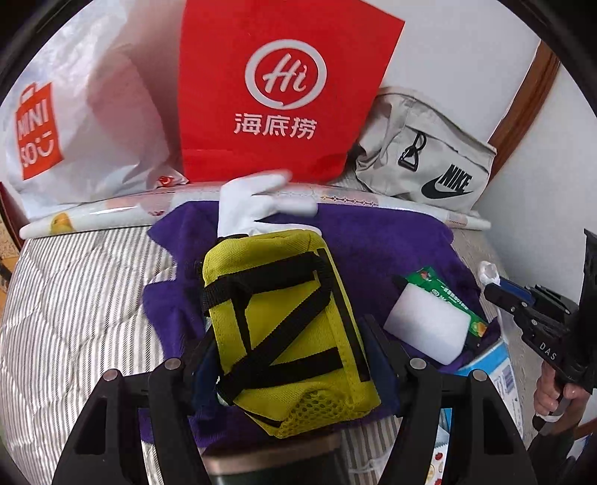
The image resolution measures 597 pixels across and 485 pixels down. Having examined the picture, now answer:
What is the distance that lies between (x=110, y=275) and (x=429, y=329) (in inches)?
12.29

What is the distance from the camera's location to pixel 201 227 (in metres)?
0.201

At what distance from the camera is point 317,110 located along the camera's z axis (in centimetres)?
22.4

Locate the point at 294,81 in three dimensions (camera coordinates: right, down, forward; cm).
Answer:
(0.0, -18.7, 18.8)

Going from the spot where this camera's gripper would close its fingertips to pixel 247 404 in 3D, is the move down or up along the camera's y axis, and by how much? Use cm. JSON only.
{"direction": "down", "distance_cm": 2.7}

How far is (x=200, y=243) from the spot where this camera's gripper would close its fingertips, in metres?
0.117

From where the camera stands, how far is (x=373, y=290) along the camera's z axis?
236 millimetres

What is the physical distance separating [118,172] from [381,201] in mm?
324

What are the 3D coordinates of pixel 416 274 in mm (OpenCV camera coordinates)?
(155, 19, 263)

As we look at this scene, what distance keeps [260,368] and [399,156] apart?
1.074 feet

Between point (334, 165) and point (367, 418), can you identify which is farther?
point (334, 165)

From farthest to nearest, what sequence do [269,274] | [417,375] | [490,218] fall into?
[490,218]
[269,274]
[417,375]

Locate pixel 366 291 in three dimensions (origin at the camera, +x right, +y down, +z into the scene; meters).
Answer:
(0.075, 0.034, 0.233)

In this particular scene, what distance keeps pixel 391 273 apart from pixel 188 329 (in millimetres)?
223

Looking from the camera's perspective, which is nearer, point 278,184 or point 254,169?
point 278,184

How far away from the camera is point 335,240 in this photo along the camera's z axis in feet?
0.863

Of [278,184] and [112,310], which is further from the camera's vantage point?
[278,184]

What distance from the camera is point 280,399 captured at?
0.276 ft

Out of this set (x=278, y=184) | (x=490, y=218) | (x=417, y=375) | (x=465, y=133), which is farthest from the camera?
(x=490, y=218)

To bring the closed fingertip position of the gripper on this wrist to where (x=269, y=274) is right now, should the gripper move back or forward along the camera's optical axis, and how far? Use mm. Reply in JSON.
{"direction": "back", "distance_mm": 25}

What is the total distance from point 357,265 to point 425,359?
128 millimetres

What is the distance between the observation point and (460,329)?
168mm

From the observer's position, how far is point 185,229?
0.187m

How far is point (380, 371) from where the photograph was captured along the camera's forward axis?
0.077 m

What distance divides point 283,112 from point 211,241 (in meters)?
0.162

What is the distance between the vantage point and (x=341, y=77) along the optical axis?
19.0 cm

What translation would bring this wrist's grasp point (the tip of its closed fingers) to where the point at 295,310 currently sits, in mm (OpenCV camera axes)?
(0, -13, -34)
